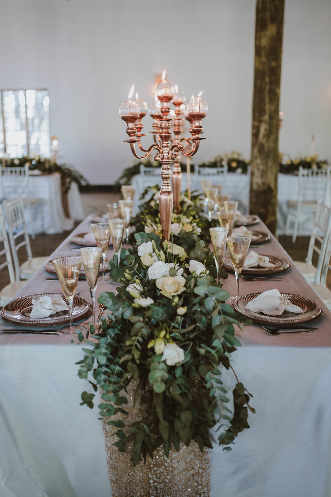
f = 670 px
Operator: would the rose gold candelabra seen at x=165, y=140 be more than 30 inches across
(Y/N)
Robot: N
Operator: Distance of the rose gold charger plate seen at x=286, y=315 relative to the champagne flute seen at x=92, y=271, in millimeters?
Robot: around 741 millimeters
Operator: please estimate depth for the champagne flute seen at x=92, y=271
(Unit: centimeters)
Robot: around 237.0 centimeters
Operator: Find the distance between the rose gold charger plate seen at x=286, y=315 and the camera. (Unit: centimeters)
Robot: around 251.2 centimeters
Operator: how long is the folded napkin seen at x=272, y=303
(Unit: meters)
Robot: around 0.199 meters
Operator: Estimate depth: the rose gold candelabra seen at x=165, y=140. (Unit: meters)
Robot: around 2.859 meters
